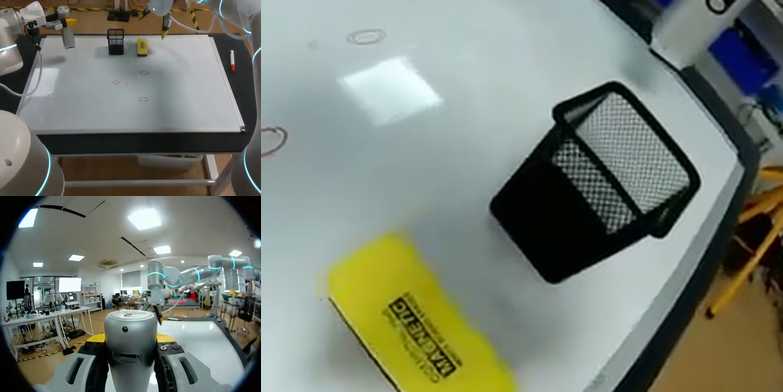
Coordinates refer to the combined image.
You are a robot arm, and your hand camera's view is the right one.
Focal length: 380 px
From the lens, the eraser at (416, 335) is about 16.7 cm away.
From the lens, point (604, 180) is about 17.5 cm away.
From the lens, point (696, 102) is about 50.6 cm away.
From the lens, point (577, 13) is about 47.6 cm away.
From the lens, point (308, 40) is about 26.6 cm away.
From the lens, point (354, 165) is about 22.7 cm away.
